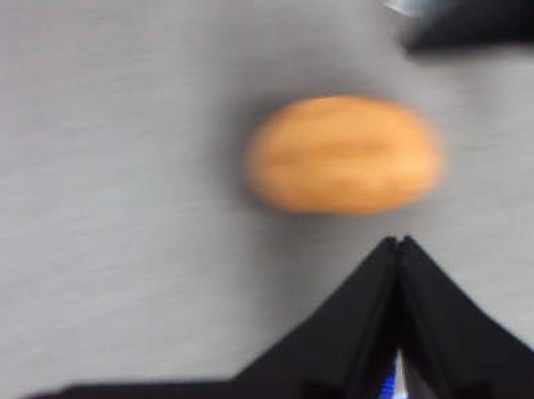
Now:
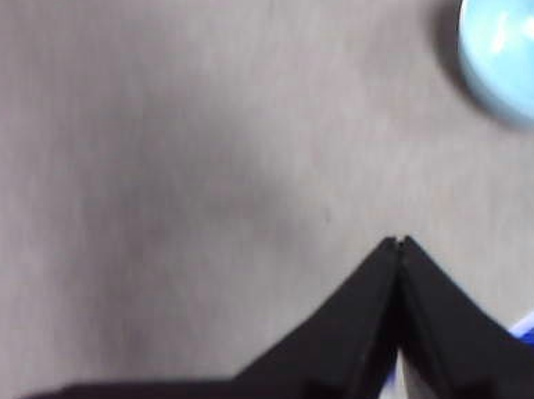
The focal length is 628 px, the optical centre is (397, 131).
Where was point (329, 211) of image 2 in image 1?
[498, 144]
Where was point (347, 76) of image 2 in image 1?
out of view
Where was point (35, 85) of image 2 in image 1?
out of view
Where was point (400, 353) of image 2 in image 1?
on the gripper
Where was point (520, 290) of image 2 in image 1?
out of view
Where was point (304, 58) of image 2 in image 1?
out of view
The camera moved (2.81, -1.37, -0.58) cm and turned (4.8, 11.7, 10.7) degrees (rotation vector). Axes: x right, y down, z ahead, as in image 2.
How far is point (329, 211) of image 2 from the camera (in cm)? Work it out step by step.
Same point in image 1: (498, 144)
Lens distortion: small
Corrected for the turn = (498, 144) rotated by (-4.8, -11.7, -10.7) degrees = (375, 189)
Shift in x = 375 − 329 = 46 px
Pixels from centre = 375 − 397 = -22 px
Depth = (focal length × move right − pixels from centre × move ahead) ÷ shift = (628 × 2.81 − (-22) × (-0.58)) ÷ 46 = (1764.68 − 12.76) ÷ 46 = 1751.92 ÷ 46 = 38.1 cm
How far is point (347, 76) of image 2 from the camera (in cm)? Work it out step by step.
Same point in image 1: out of view, so can't triangulate
Depth by eye ≈ 41.6 cm
